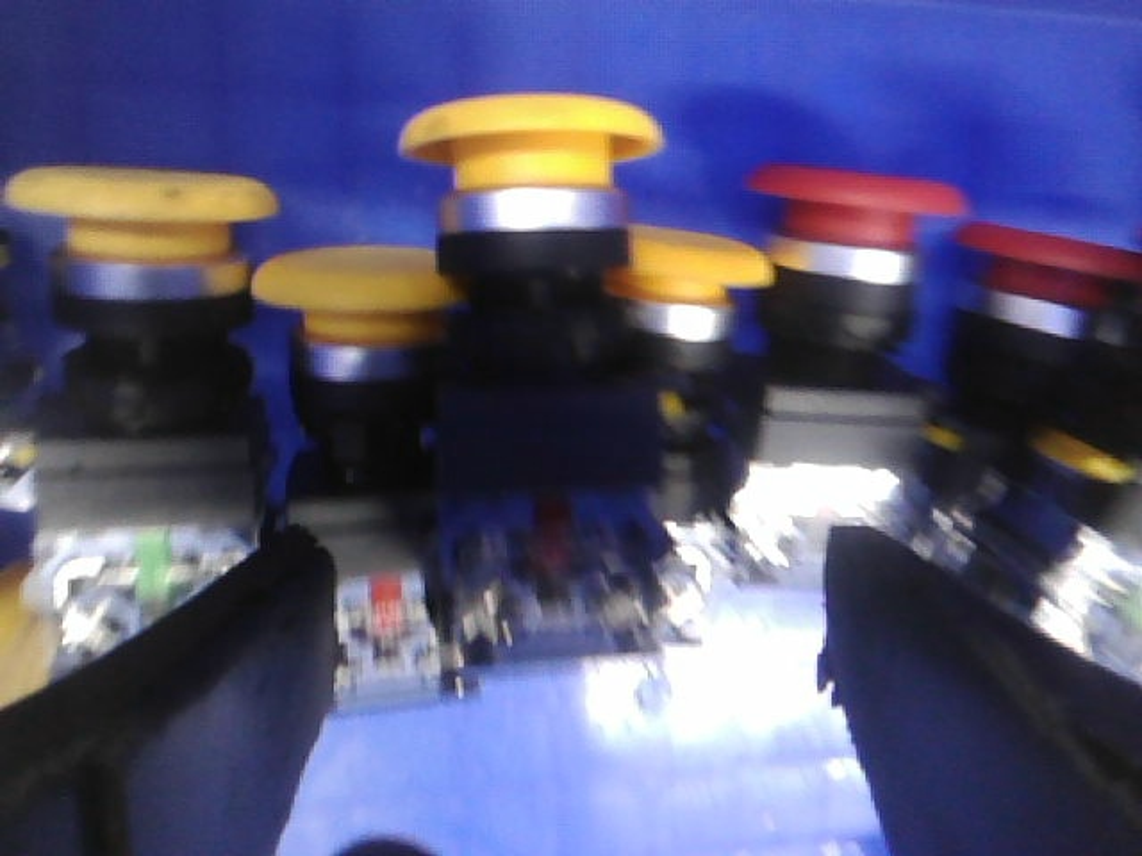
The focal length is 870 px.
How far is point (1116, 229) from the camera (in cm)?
20.0
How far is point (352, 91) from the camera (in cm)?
16.4
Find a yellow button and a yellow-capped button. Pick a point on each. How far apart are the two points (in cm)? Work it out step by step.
Yellow button: at (680, 266), depth ~ 14.6 cm
Yellow-capped button: at (529, 138), depth ~ 12.0 cm
Difference in the image plane ~ 2.8 cm
Depth difference = 14.6 - 12.0 = 2.6 cm
Distance = sqrt(difference in the image plane**2 + depth difference**2) = sqrt(2.8**2 + 2.6**2) = 3.8 cm
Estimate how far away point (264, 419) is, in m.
0.155
